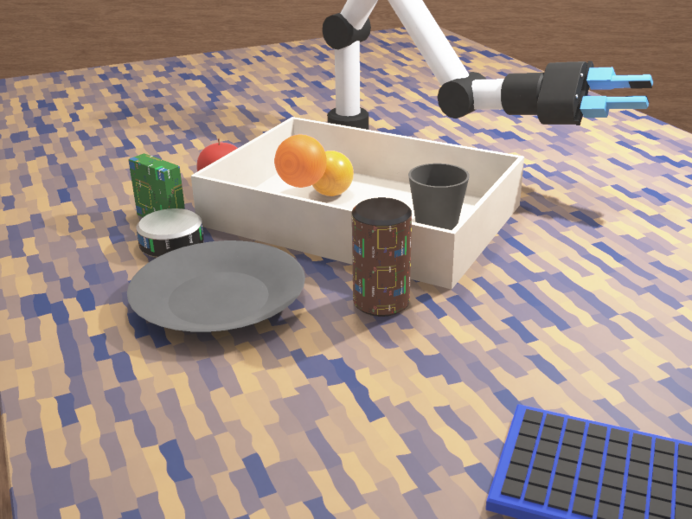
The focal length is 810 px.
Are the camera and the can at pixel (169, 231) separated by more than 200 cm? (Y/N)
N
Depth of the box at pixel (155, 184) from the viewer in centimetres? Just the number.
110.2
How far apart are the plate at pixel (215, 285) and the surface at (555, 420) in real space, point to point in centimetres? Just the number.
43.9
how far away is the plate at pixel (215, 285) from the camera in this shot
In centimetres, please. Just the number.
98.0
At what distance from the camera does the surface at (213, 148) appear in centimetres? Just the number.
120.3
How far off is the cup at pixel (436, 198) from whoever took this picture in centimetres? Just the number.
104.8
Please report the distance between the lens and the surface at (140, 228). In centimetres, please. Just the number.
104.8
